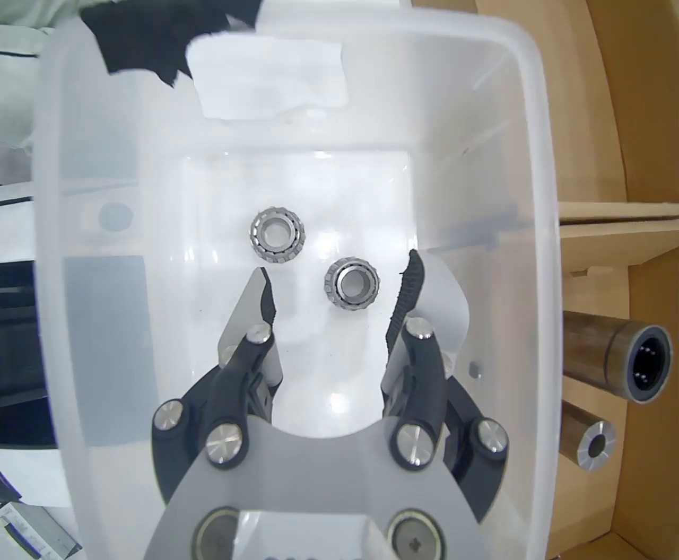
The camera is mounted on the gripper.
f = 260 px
Query: What's the minimum gripper opening that fits around the metal roller bearing seen at column 277, row 230?
Result: 3.5 cm
